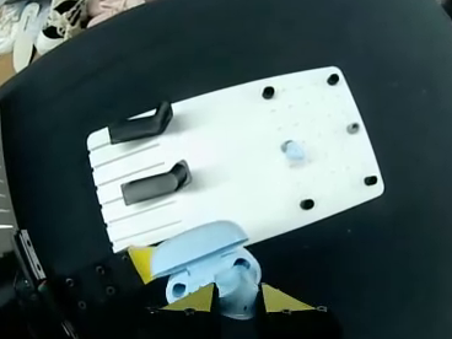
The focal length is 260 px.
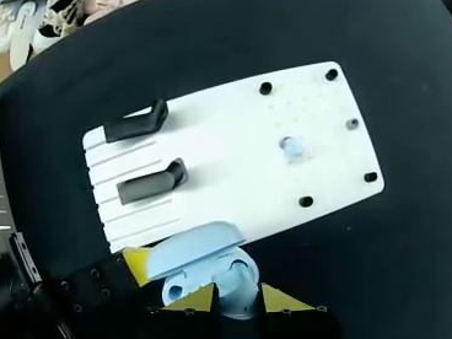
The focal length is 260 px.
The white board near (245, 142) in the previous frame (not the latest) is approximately 16.1 cm in width.
